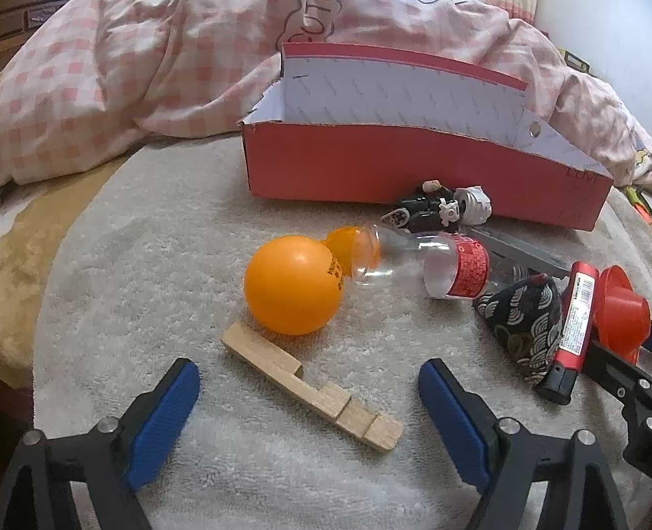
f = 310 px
Along the viewing direction, how far away is pixel (452, 216)?
about 0.159 m
Please tell me the depth of pixel (547, 145) as seen from the camera.
about 0.243 m
Point to the towel, then give the depth in meters.
(152, 267), 0.147 m
Tell me the distance from the camera to the wooden block.
about 0.099 m
